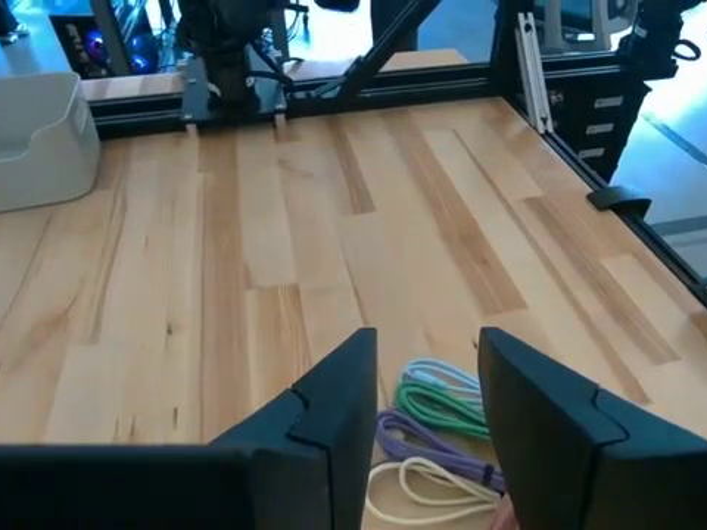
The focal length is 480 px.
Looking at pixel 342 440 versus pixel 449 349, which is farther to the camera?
pixel 449 349

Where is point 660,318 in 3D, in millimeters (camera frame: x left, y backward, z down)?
(-244, -360, 43)

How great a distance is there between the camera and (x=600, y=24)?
173.5cm

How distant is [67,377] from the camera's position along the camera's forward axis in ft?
1.145

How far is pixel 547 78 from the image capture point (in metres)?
0.640

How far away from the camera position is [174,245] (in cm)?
44.9

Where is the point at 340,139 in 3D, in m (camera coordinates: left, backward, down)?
(0.014, -0.578, -0.152)

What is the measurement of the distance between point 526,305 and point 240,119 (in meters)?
0.411

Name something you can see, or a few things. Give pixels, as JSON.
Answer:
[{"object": "cables", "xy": [452, 423]}]

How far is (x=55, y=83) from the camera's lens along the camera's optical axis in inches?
21.31

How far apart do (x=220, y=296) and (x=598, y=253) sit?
0.334 m

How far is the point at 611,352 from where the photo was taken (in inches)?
13.41

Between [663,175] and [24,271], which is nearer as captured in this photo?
[24,271]

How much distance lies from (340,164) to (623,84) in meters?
0.450

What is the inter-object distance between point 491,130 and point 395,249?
0.834 feet

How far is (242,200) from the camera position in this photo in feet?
1.623

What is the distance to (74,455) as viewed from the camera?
0.037 m

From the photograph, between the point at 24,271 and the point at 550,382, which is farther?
the point at 24,271
